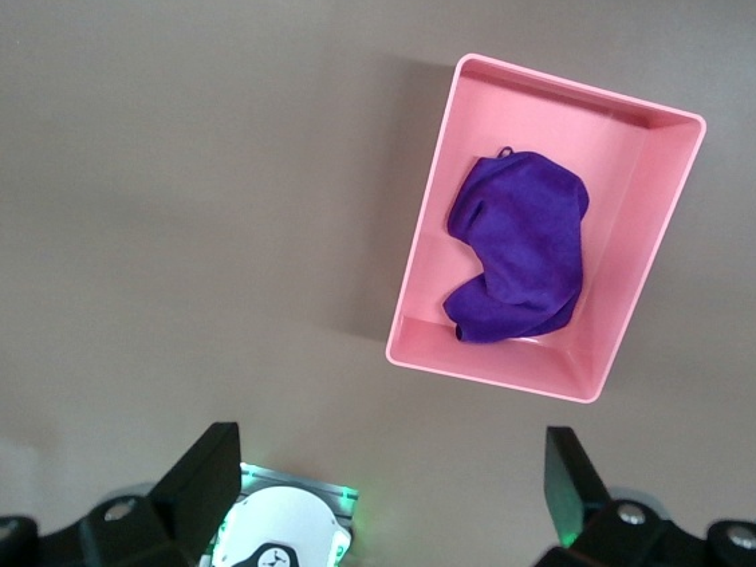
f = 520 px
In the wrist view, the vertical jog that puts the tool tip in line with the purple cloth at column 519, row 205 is 2.3 inches up.
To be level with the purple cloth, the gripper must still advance 16.9 inches.
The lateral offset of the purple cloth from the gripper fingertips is 4.5 inches right.
